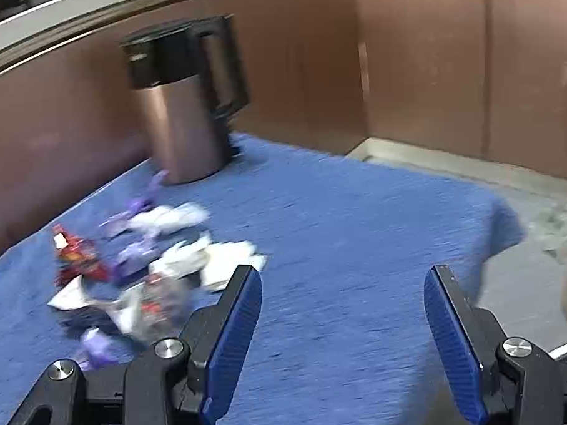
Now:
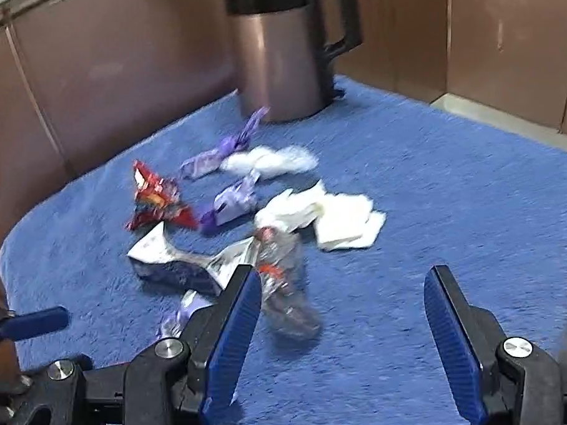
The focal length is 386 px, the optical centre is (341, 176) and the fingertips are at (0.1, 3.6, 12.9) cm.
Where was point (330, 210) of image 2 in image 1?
[215, 256]
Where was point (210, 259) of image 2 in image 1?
[114, 303]
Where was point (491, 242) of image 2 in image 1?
[359, 272]
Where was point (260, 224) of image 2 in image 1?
[152, 272]
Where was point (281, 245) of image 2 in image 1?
[165, 287]
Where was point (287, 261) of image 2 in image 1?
[168, 300]
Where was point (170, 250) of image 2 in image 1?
[87, 299]
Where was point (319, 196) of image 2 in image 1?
[205, 245]
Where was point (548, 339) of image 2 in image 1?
[414, 356]
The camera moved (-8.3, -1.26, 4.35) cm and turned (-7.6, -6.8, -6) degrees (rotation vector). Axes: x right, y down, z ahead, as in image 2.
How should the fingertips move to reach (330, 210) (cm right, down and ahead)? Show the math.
Match in image 1: (215, 256)
Lens distortion: too large to triangulate
Depth ≈ 37.4 cm
Right of the camera = (x - centre x) × depth / focal length = (330 - 341) × 37.4 / 386 = -1.1 cm
Down from the camera = (y - centre y) × depth / focal length = (210 - 176) × 37.4 / 386 = 3.3 cm
From the fingertips = (right, down, depth) - fingertips = (-1.1, 3.3, 37.4) - (0.1, 3.6, 12.9) = (-1.2, -0.3, 24.5) cm
Between the fingers? no
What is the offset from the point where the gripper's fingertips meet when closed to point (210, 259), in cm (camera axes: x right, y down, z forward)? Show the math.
Match in image 1: (114, 303)
Lens distortion: too large to triangulate
Depth ≈ 30.7 cm
Right of the camera ≈ -11.1 cm
Down from the camera ≈ 7.0 cm
From the fingertips = (right, down, depth) - fingertips = (-11.1, 7.0, 30.7) - (0.1, 3.6, 12.9) = (-11.2, 3.4, 17.8) cm
Between the fingers? no
